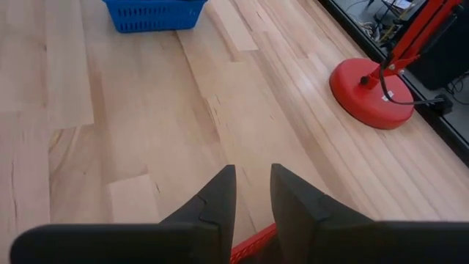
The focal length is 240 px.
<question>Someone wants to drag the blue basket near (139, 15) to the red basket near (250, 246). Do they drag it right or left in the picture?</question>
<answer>Right</answer>
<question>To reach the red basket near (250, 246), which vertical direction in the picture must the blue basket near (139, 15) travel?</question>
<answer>Down</answer>
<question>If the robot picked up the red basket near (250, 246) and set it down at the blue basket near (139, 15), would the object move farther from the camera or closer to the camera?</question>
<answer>Farther</answer>
